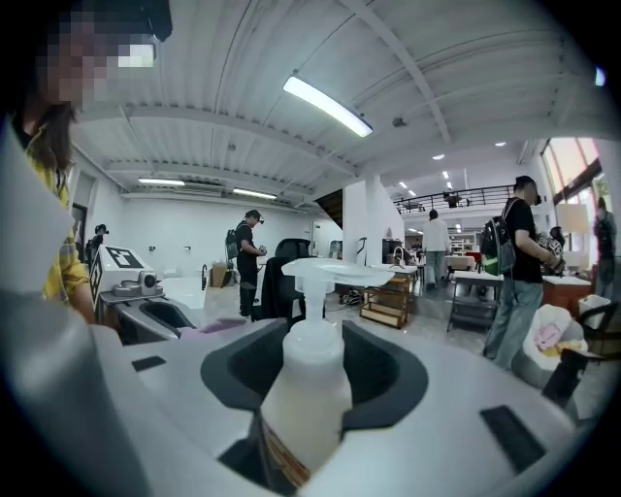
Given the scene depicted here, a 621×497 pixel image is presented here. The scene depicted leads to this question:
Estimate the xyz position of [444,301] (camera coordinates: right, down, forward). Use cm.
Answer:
(207.4, 81.1, 177.9)

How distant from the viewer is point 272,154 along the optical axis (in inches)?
103.25

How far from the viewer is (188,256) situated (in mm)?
3916

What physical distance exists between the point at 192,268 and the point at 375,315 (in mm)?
5351

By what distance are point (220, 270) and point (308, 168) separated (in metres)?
3.800

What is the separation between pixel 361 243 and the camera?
11.793 ft

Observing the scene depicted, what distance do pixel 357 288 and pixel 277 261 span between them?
2.141 meters

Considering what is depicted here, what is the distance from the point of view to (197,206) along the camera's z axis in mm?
3923

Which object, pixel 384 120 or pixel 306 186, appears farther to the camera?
pixel 306 186

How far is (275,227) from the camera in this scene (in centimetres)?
534.0

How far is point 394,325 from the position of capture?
1.753m

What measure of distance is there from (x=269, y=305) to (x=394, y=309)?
1.929 m

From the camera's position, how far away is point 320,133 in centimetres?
206.2

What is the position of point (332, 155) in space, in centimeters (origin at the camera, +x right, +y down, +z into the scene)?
(38.2, -191.7, 266.0)

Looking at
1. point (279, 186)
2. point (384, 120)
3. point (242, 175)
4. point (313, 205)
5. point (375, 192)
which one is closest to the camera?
point (384, 120)

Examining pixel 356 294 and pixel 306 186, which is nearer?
pixel 356 294

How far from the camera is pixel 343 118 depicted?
54.35 inches

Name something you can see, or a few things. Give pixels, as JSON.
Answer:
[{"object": "white plastic pump soap dispenser", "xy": [303, 388]}]
